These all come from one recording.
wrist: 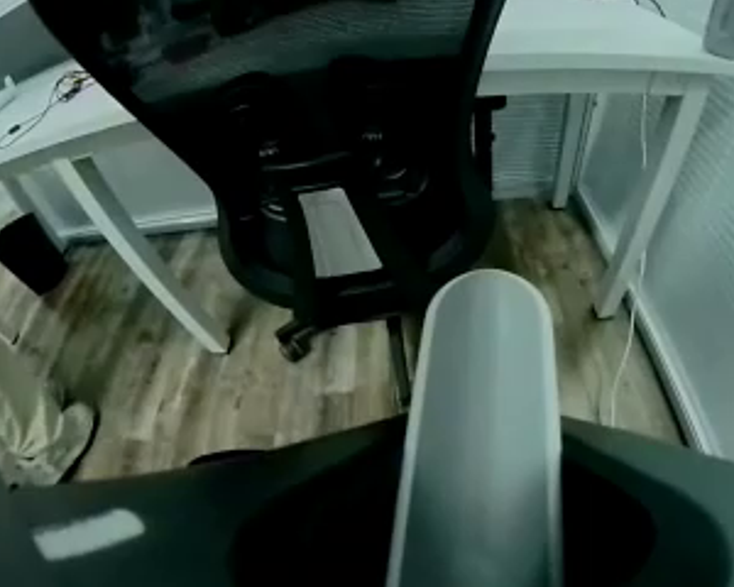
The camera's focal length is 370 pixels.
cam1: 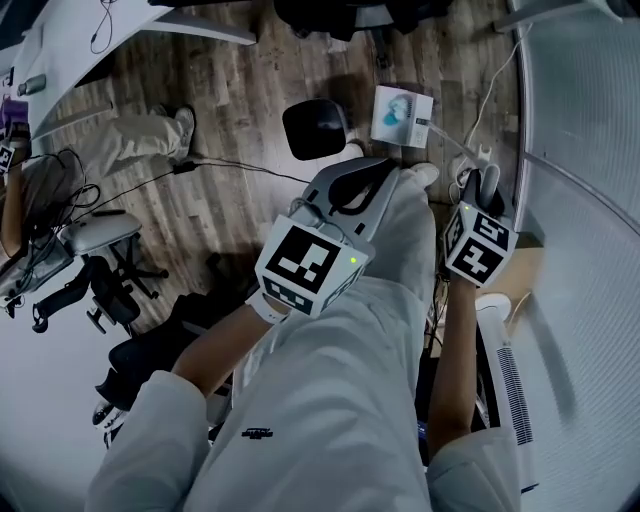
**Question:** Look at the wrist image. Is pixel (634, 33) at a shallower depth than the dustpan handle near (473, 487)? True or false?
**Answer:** false

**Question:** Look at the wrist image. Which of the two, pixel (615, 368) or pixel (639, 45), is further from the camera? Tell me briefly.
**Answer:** Of pixel (615, 368) and pixel (639, 45), the one with the larger depth is pixel (615, 368).

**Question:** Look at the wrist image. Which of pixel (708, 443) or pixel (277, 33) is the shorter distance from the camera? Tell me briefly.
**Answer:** The nearer to the camera, of pixel (708, 443) and pixel (277, 33), is pixel (277, 33).

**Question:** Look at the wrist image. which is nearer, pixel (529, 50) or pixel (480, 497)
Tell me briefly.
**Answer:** Comparing pixel (529, 50) and pixel (480, 497), the smaller distance from the camera belongs to pixel (480, 497).

